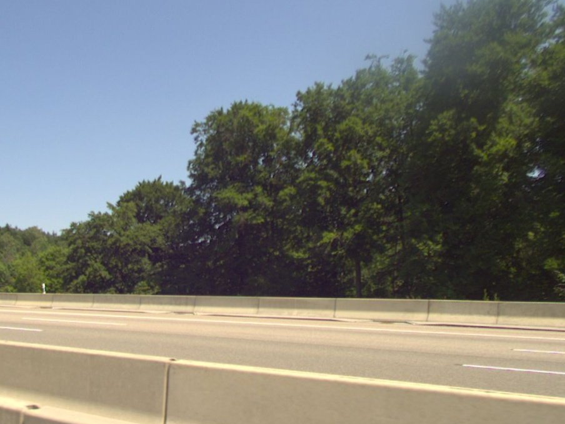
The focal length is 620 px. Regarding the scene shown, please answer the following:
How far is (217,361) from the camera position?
35.5 feet

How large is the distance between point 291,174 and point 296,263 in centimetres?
1379

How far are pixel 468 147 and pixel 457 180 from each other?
322cm

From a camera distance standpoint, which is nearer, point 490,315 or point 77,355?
point 77,355

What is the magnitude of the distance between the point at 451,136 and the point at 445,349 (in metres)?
34.2

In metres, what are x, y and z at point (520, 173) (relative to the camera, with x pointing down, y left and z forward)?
(-2.27, -15.14, 45.34)

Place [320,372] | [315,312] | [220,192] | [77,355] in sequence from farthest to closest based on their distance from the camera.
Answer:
1. [220,192]
2. [315,312]
3. [77,355]
4. [320,372]

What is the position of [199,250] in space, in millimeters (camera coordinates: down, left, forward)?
(4122, 9396, 70065)

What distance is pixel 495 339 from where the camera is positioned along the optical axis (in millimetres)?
16875

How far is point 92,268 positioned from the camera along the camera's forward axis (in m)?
64.5

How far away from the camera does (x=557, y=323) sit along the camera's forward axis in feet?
70.4

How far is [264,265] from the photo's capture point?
62262 millimetres

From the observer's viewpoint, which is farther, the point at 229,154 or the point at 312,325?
the point at 229,154

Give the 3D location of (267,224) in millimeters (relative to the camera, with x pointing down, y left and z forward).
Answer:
(1164, 1598, 61620)

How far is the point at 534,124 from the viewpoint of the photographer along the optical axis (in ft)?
145

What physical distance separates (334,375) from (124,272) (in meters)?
64.0

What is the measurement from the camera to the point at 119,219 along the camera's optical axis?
2644 inches

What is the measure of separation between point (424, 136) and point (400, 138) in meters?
16.8

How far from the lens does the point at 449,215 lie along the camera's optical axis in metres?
47.8

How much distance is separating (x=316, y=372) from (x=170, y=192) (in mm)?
67286

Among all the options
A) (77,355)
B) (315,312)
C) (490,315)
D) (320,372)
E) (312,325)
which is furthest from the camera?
(315,312)

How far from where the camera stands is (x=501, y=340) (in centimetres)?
1684

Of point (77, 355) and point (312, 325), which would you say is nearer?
point (77, 355)
